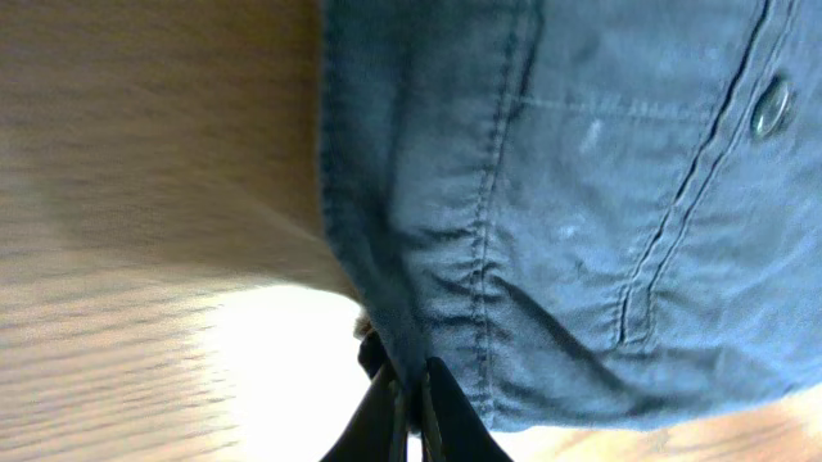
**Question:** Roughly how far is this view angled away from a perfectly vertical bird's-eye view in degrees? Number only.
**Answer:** 32

